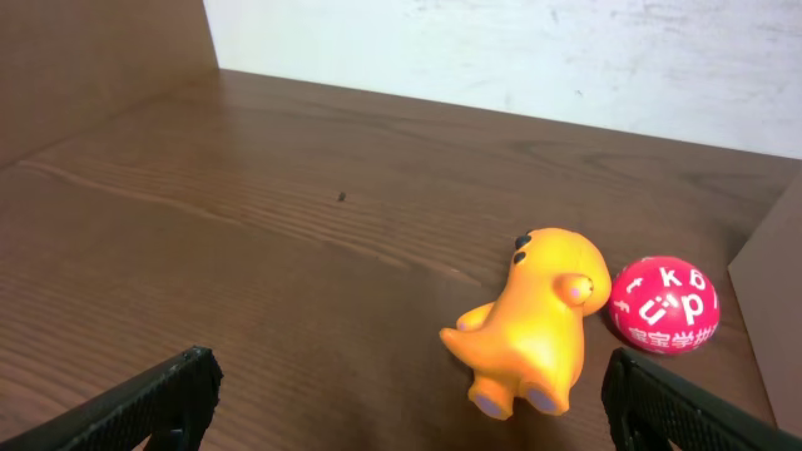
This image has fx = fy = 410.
> On which side should I place a label so it stays clear of the red ball, right or left?
left
> Suppose a caption reads 'the red ball appears on the right side of the orange dinosaur'. Is the caption in error?
no
> Sideways bump of the orange dinosaur with the gripper: trailing edge is right or left, camera view?
left
